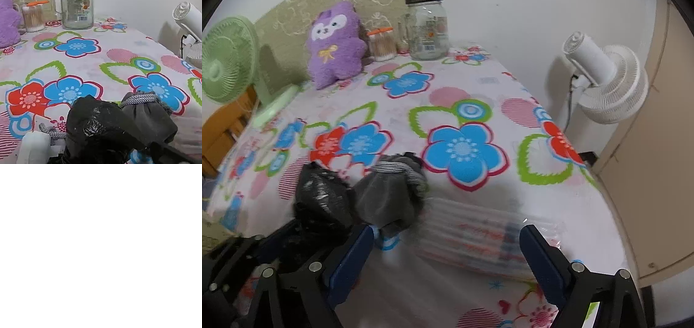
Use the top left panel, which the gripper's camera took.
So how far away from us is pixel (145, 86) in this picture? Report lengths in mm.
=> 221 millimeters
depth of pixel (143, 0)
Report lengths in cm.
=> 59.3 centimeters
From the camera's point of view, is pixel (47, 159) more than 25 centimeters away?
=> no
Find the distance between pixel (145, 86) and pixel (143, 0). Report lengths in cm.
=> 50.9 centimeters
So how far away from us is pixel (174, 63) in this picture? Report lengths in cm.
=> 28.8 centimeters
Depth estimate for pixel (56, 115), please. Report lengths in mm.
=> 173 millimeters
